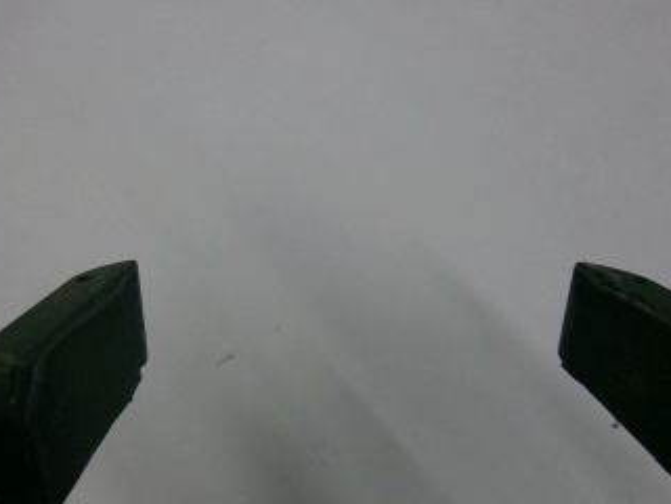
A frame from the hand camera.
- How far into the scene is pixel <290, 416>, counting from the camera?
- 5.3 inches.
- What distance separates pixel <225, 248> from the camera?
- 6.2 inches.
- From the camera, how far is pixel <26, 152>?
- 6.5 inches.
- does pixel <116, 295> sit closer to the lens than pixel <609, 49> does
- Yes.
